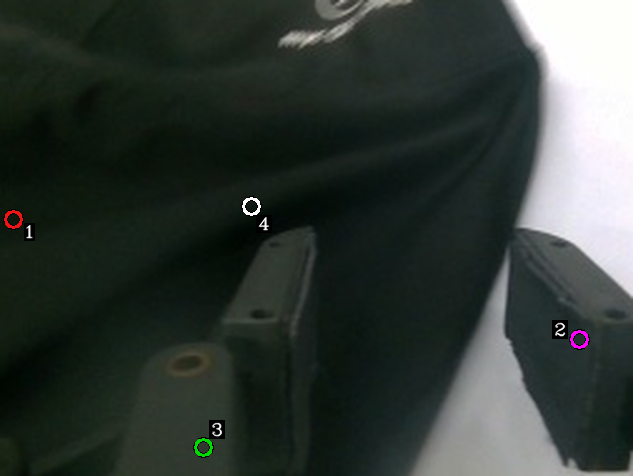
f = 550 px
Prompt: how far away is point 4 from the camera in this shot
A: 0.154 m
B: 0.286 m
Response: A

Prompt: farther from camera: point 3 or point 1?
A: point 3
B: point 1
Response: B

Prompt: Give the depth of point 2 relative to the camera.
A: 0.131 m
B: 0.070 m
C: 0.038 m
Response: B

